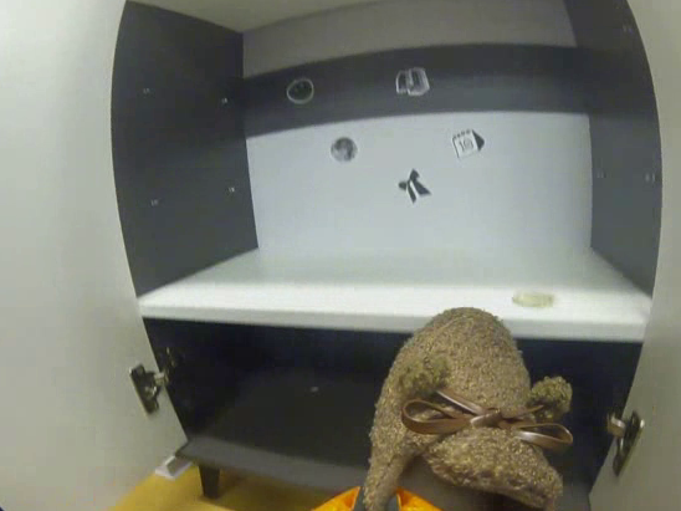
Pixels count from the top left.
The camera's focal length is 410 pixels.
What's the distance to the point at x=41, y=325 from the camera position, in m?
The estimated depth of the point at x=41, y=325 from the camera is 0.276 m.

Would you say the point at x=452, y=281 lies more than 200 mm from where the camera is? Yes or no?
Yes.

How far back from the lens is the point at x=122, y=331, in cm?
The camera sees the point at x=122, y=331 at a depth of 36.0 cm.

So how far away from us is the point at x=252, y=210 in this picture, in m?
In this image, the depth of the point at x=252, y=210 is roughly 0.629 m.

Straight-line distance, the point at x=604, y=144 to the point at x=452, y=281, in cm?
A string stretched from the point at x=604, y=144 to the point at x=452, y=281 would measure 26.4 cm.

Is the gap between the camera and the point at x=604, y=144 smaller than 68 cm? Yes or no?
Yes.

